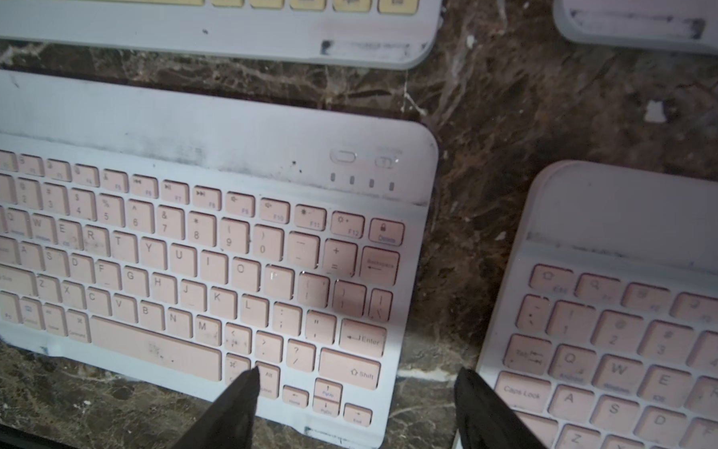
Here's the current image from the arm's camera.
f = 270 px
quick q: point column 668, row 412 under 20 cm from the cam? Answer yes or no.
Yes.
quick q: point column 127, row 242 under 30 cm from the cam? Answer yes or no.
Yes.
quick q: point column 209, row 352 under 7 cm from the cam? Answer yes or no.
No.
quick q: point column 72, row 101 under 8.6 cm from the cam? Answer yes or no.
No.
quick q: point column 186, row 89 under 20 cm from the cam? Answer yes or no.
Yes.
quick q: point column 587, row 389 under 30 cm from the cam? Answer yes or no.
Yes.
